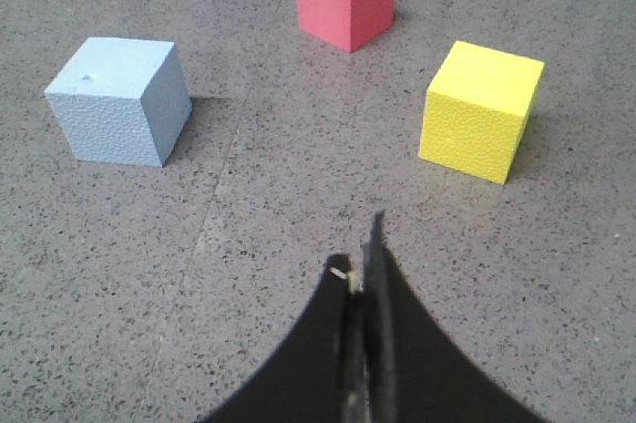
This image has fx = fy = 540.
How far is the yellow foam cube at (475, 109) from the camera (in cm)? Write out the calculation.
Real size ≈ 8.3 cm
Edge pixels: (457, 170), (494, 50)
Size in the image = √((494 − 457)² + (170 − 50)²) = 126 px
Depth = focal length × real size / size in the image = 540 × 8.3 / 126 = 35.6 cm
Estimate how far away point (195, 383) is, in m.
0.263
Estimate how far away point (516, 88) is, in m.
0.337
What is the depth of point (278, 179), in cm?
35.9
